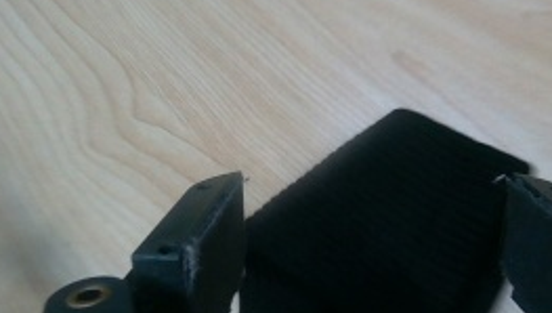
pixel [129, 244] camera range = 19.5 cm
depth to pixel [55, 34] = 28.4 cm
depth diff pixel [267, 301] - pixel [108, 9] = -14.0 cm
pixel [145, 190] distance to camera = 20.7 cm
